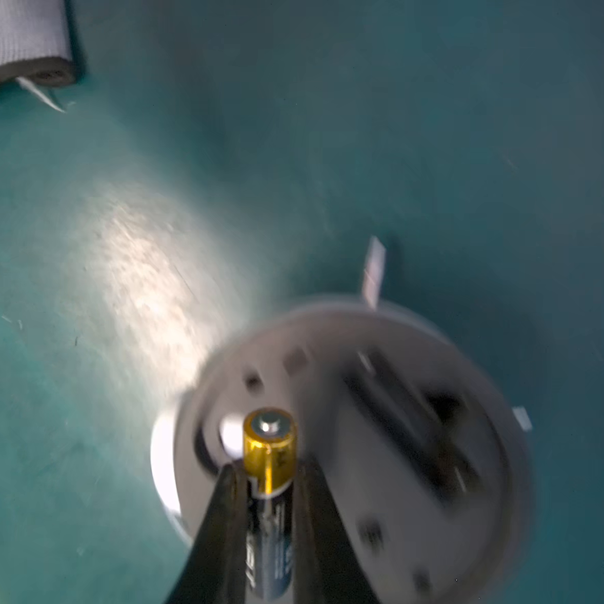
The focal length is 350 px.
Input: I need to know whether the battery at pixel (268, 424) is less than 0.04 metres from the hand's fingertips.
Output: Yep.
